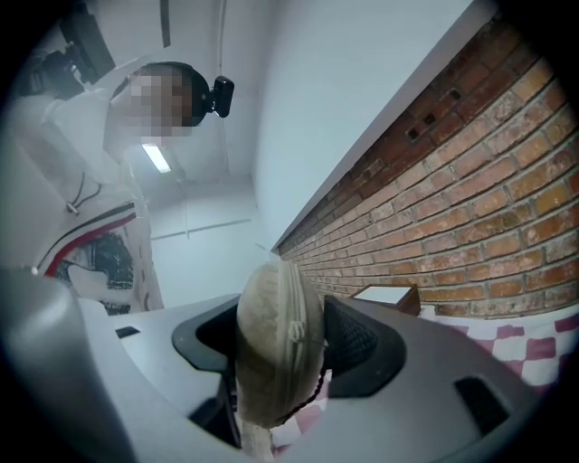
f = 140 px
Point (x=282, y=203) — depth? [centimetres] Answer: Its depth is about 120.8 cm.
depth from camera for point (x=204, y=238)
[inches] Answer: I'd say 81.8 in.
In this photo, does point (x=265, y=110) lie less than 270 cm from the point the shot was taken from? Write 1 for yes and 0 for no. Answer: 1
